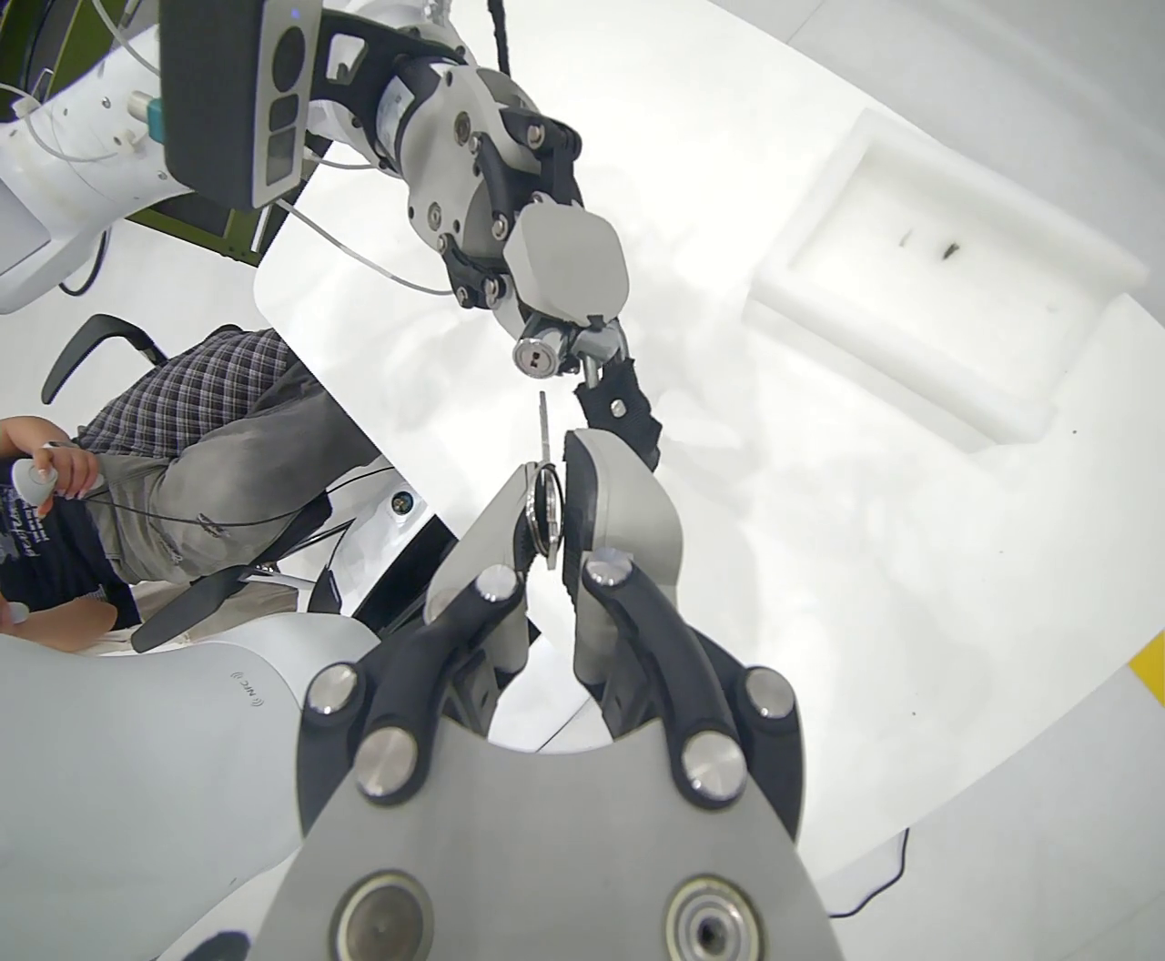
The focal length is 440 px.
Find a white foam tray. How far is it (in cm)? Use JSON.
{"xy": [865, 359], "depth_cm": 37.5}
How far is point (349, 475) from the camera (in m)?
0.84
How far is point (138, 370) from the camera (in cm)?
151.7
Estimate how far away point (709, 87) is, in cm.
41.1
